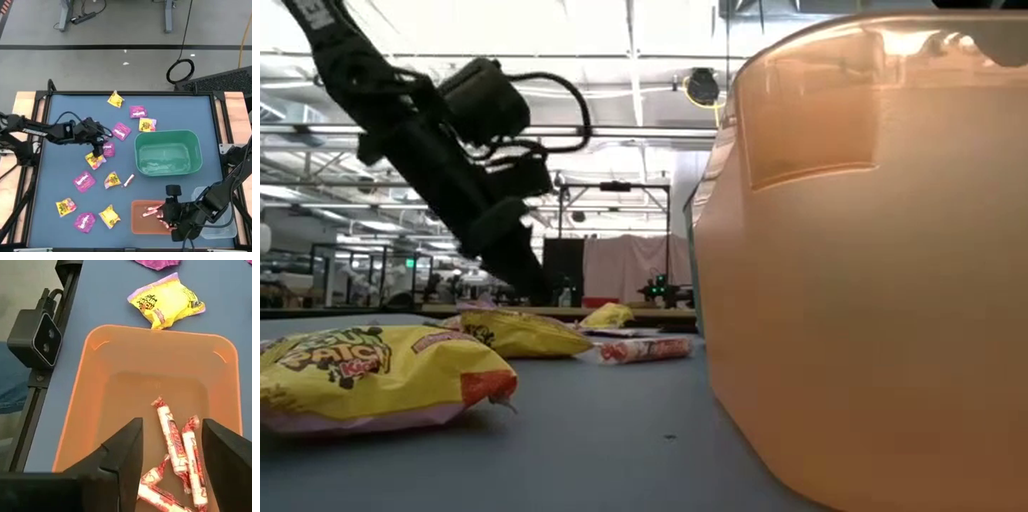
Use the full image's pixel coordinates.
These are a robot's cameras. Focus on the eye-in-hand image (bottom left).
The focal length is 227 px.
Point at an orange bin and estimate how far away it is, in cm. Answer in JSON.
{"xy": [109, 386], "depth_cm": 24.0}
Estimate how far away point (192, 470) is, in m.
0.195
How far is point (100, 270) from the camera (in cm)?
31.2
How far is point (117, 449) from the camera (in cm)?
7.1
